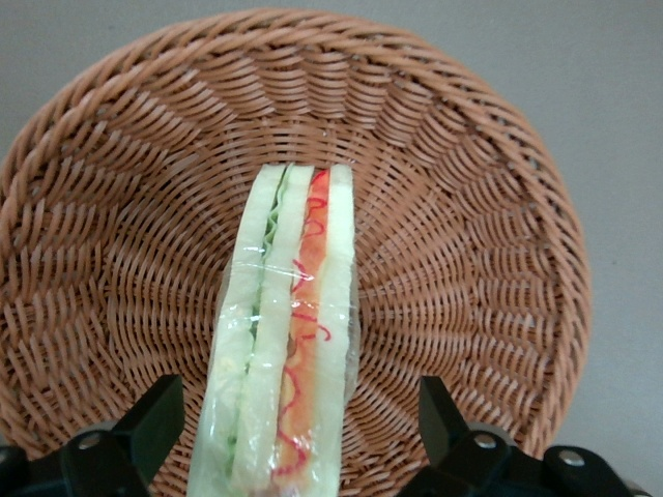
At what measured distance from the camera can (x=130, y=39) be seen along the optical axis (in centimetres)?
20.8

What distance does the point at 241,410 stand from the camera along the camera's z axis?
0.132 metres

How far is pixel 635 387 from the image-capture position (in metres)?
0.273

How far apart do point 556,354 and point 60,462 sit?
0.203 m

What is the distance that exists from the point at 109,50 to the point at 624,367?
36.7 cm

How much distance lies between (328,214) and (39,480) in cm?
12.8

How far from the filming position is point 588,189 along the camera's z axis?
241mm

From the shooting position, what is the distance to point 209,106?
192 millimetres

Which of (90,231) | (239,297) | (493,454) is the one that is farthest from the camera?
(90,231)

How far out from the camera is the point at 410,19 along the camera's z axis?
21.4 centimetres

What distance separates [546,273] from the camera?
196 millimetres

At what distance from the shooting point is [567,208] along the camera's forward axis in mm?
183

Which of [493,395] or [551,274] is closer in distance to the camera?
[551,274]

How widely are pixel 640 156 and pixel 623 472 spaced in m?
0.222

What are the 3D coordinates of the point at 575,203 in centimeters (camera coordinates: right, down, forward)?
(14.6, -3.1, 24.2)

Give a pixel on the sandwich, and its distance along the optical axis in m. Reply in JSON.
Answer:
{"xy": [289, 342], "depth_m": 0.146}

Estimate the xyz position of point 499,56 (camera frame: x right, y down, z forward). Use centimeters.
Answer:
(9.2, -10.9, 22.1)

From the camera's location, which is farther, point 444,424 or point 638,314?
point 638,314
